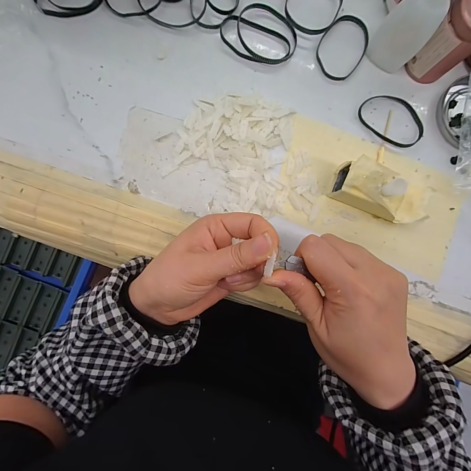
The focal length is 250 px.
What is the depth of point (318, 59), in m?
0.255
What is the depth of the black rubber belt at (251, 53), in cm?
25.2
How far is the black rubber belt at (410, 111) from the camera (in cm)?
25.8
